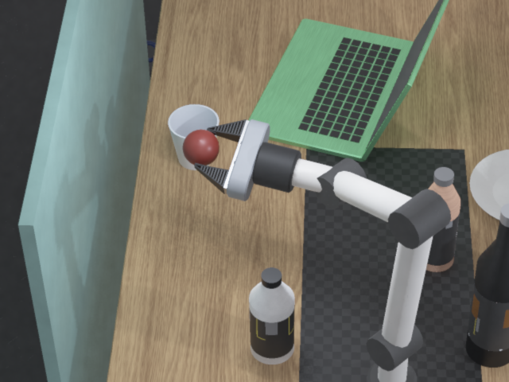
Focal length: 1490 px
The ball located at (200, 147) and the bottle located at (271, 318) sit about 0.9 feet from each other.
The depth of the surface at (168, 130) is 8.6 feet.
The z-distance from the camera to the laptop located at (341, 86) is 8.8 feet.
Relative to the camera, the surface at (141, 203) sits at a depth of 8.2 feet.
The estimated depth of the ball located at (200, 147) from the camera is 7.4 feet.
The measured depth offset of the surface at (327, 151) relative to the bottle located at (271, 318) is 1.3 feet.
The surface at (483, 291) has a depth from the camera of 7.0 feet.
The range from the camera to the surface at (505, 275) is 6.9 feet.
